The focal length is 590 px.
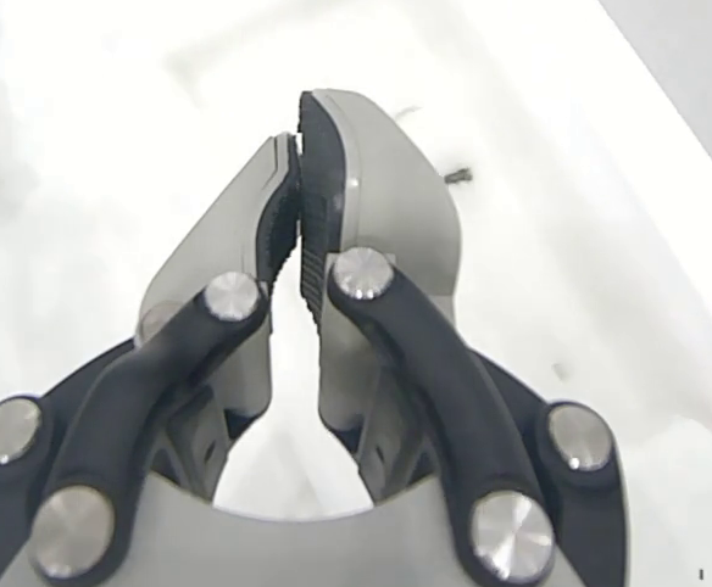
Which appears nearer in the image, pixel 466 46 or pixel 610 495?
pixel 610 495

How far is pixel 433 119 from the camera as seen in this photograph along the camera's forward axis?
0.26 metres

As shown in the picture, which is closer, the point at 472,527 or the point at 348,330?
the point at 472,527

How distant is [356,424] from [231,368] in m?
0.02

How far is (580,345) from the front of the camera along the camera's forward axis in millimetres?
268

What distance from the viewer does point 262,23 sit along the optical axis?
0.25 meters

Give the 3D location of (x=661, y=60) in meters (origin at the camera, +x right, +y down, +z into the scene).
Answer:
(0.443, -0.328, 0.806)

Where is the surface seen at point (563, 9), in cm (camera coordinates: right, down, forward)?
(9.6, -12.8, 25.0)

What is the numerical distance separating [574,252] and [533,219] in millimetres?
22

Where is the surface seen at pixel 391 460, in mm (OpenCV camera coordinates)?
(4, 22, 88)

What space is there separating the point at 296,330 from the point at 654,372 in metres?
0.16

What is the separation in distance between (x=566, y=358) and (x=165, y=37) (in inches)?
9.51

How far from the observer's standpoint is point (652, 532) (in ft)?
0.96

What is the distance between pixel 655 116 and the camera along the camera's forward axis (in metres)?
0.26

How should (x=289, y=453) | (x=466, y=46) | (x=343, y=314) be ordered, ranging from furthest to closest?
(x=289, y=453), (x=466, y=46), (x=343, y=314)

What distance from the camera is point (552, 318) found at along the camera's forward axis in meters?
0.27

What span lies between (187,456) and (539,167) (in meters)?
0.21

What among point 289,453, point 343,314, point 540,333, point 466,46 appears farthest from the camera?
point 289,453

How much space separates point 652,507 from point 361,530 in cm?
26.8

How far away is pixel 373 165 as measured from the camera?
0.10 metres

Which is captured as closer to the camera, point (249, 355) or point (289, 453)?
point (249, 355)

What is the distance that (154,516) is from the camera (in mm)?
68

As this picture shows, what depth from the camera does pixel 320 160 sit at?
0.355 feet
